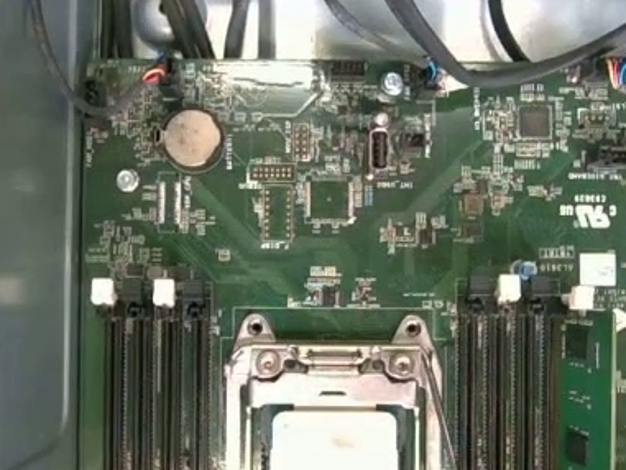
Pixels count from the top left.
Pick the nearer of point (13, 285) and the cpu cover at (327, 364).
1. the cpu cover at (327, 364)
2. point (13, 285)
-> 2
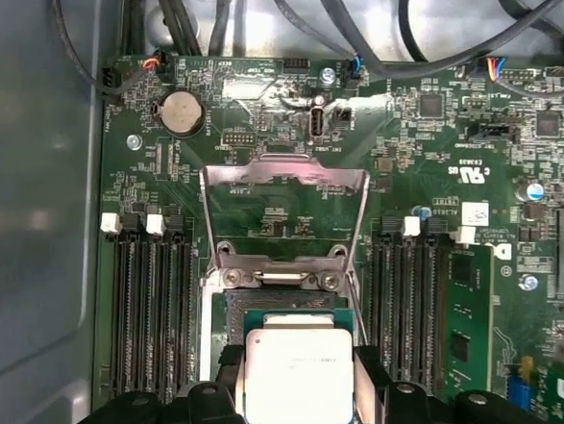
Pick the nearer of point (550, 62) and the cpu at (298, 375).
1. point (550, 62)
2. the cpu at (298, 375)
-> 2
